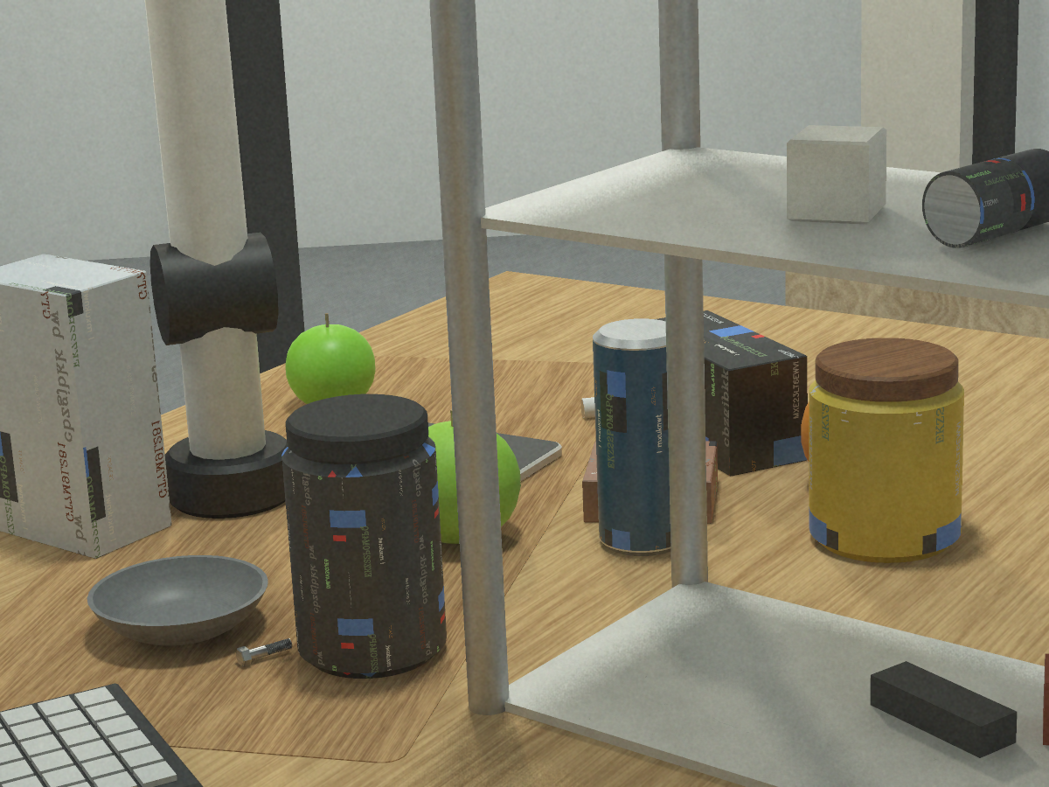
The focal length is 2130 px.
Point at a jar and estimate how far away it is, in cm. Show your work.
Position in the image: (364, 535)
Opposite edges: (355, 394), (372, 678)
Apparent span = √((372 − 355)² + (678 − 394)²) = 285 px
Real span ≈ 15.0 cm
Distance = focal length × real span ÷ apparent span = 2130 × 15.0 ÷ 285 = 112.1 cm
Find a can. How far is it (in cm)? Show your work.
Position in the image: (632, 436)
Opposite edges: (628, 319), (634, 555)
Apparent span = √((634 − 628)² + (555 − 319)²) = 236 px
Real span ≈ 14.0 cm
Distance = focal length × real span ÷ apparent span = 2130 × 14.0 ÷ 236 = 126.4 cm
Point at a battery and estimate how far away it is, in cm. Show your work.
Position in the image: (988, 198)
Opposite edges: (980, 163), (999, 235)
Apparent span = √((999 − 980)² + (235 − 163)²) = 74 px
Real span ≈ 3.2 cm
Distance = focal length × real span ÷ apparent span = 2130 × 3.2 ÷ 74 = 92.1 cm
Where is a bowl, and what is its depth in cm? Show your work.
Position in the image: (178, 598)
Opposite edges: (90, 608), (263, 593)
Apparent span = √((263 − 90)² + (608 − 593)²) = 174 px
Real span ≈ 9.5 cm
Distance = focal length × real span ÷ apparent span = 2130 × 9.5 ÷ 174 = 116.3 cm
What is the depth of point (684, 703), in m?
1.064
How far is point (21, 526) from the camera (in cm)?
133.2
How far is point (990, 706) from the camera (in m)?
1.010
